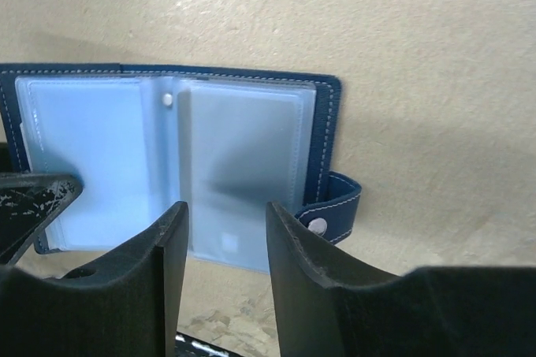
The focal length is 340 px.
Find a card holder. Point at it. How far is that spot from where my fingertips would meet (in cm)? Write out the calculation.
Where the fingertips would meet: pixel (226, 208), depth: about 15.0 cm
Card holder: pixel (208, 136), depth: about 15.6 cm
Ahead = object depth - fingertip depth = 15.6 - 15.0 = 0.6 cm
Right of the fingertips: about -0.8 cm
Down from the fingertips: about -3.2 cm
Total distance = sqrt(ahead^2 + right^2 + down^2) = sqrt(0.6^2 + (-0.8)^2 + (-3.2)^2) = 3.4 cm
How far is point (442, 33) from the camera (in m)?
0.125
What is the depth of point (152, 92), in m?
0.156
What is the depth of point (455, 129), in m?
0.135
